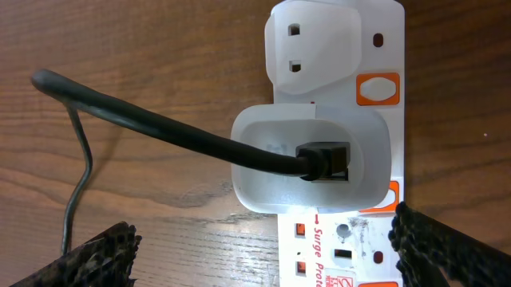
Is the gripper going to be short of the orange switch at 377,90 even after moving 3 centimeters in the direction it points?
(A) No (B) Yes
(B) Yes
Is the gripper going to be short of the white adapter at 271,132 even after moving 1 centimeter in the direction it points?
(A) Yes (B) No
(A) Yes
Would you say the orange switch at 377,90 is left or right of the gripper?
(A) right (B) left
(A) right
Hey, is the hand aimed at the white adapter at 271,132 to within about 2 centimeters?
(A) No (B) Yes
(A) No
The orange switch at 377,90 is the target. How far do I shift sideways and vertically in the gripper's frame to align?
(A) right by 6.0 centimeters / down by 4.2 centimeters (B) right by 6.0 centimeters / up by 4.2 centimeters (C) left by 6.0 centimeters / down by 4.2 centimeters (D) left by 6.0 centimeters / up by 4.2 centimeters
(B) right by 6.0 centimeters / up by 4.2 centimeters
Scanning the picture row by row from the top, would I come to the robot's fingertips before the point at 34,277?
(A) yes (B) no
(A) yes
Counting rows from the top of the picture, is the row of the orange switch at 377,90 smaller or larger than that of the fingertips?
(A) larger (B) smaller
(B) smaller
